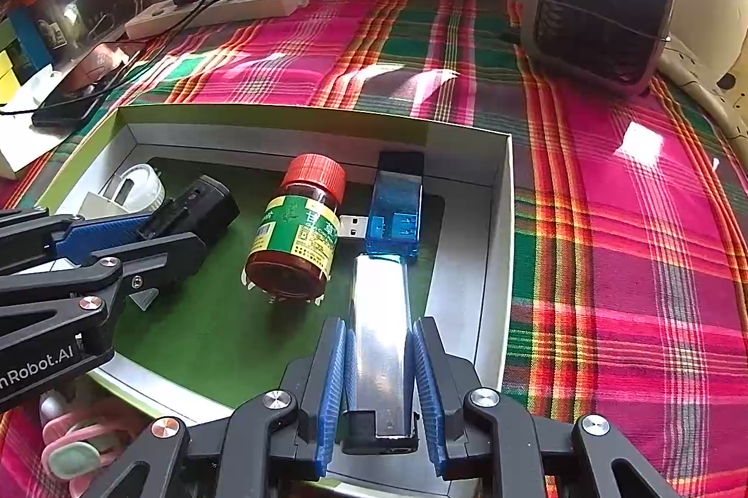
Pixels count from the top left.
If the photo were flipped upside down, which of the silver bar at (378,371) or the bottle at (292,249) would end up nearer the bottom edge?
the bottle
Going from the top of the image toward the bottom, which do you get to later: the silver bar or the bottle at (292,249)?
the silver bar
